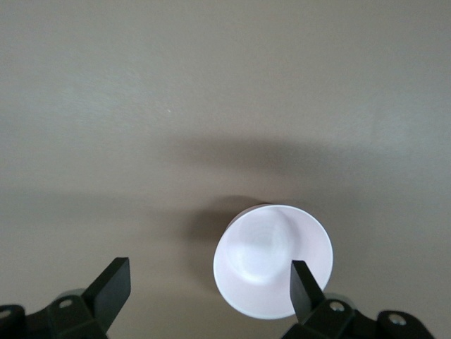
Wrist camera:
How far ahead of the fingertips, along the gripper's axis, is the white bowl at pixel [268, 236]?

~12.9 cm

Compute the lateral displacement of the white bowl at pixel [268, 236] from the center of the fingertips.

Right by 5.4 cm

